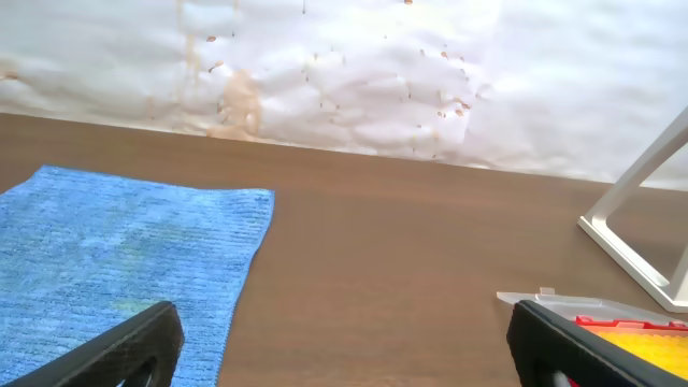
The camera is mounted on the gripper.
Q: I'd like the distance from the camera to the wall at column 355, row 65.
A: 55.3 centimeters
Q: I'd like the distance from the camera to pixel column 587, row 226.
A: 48.5 centimeters
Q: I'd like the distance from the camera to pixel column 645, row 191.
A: 64.8 centimeters
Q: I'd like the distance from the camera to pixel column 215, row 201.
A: 42.6 centimeters
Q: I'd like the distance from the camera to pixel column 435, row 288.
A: 35.4 centimeters
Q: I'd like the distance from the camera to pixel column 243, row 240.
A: 37.5 centimeters
